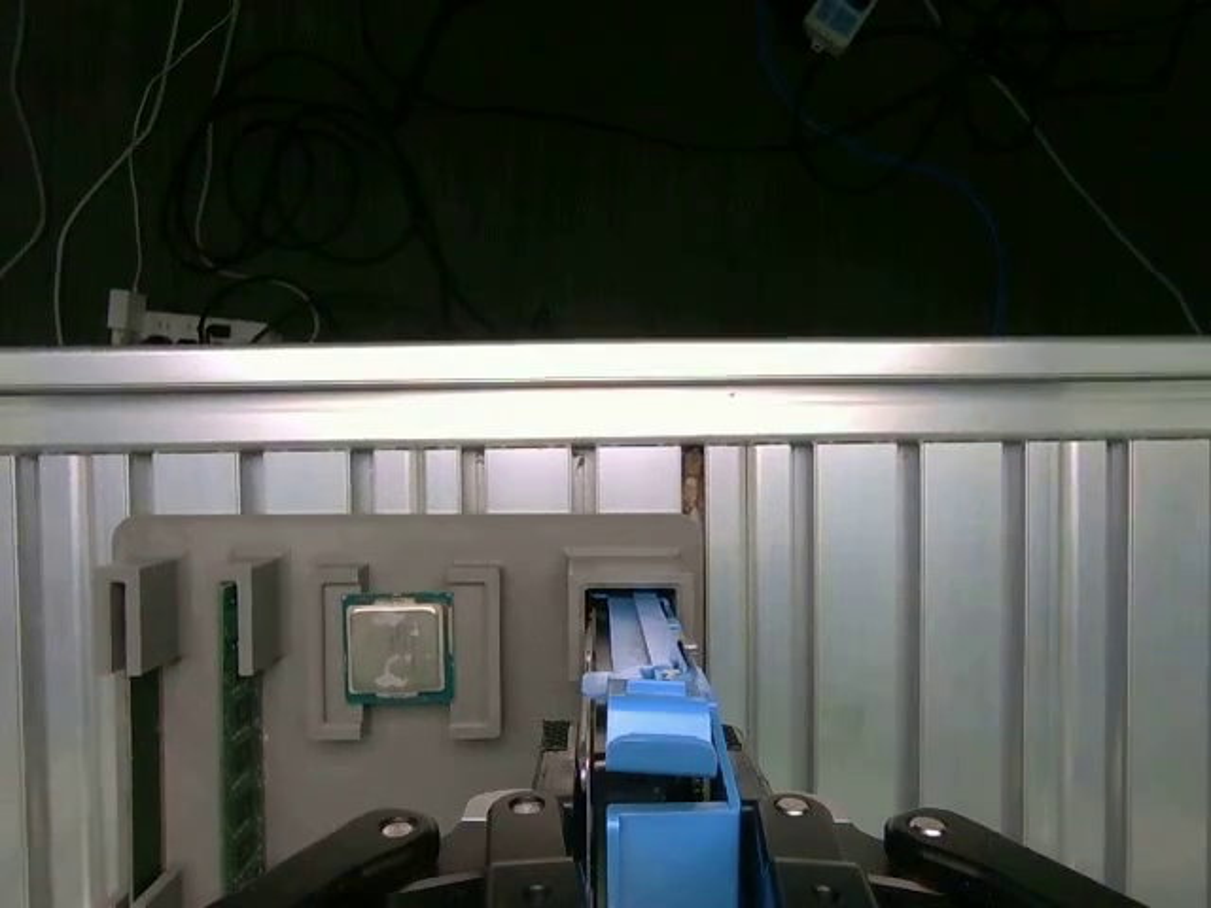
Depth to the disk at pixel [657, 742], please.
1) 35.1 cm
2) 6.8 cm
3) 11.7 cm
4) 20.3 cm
3
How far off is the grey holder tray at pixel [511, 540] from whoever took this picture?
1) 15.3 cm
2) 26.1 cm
2
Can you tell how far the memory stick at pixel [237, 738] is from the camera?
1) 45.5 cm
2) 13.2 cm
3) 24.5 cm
3
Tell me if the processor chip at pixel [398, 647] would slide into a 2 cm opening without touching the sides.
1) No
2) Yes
1
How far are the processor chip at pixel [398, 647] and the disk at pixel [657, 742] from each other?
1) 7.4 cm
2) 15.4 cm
2
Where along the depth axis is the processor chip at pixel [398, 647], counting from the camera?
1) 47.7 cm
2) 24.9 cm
2
